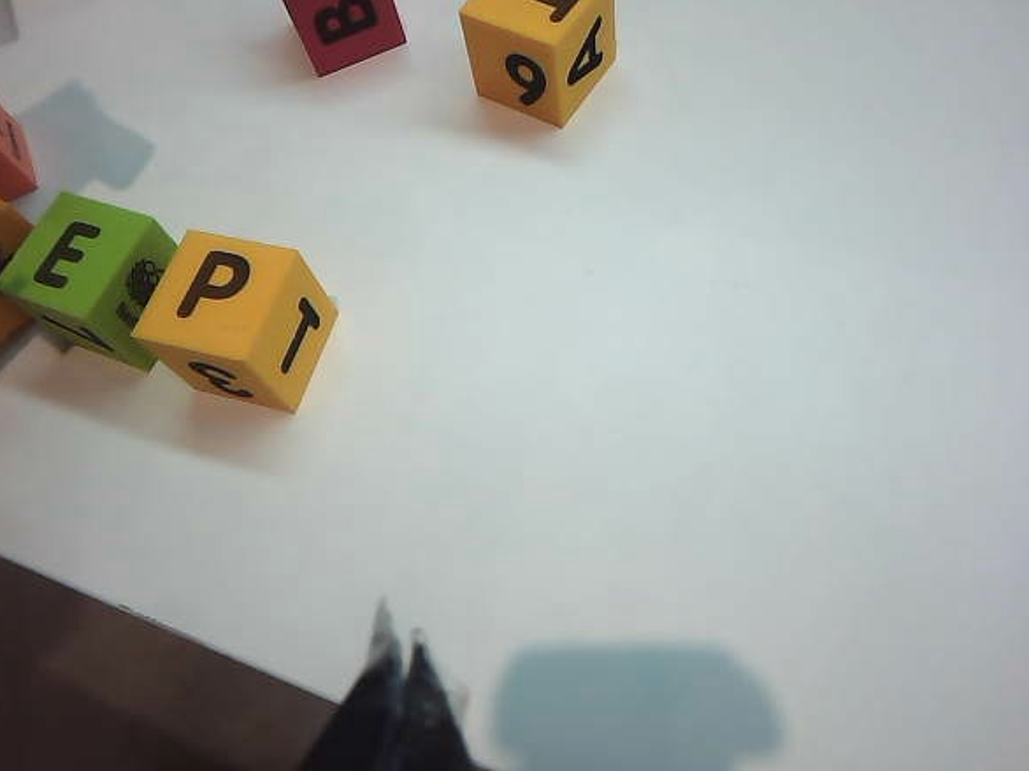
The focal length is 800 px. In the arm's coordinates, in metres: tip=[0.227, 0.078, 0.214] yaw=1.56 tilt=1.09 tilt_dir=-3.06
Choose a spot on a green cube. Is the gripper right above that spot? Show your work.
Green cube: pixel (83, 260)
Spot straight below the gripper: (551, 759)
Offset right in the picture ≈ -0.181 m
Offset up in the picture ≈ 0.173 m
Picture right, in the arm's axes = (cos(yaw), sin(yaw)) = (cos(1.56), sin(1.56)) = (0.011, 1.000)
Picture up, in the arm's axes = (-sin(yaw), cos(yaw)) = (-1.000, 0.011)
Move = offset right · picture right + offset up · picture up = -0.181 · (0.011, 1.000) + 0.173 · (-1.000, 0.011) = (-0.175, -0.179) m
Goal = tip + move = (0.227, 0.078) + (-0.175, -0.179) = (0.052, -0.101) m
Length of the move = √((-0.175)² + (-0.179)²) = 0.250 m
Lined up (within 0.02 m)? 0.250 ≥ 0.02, so no
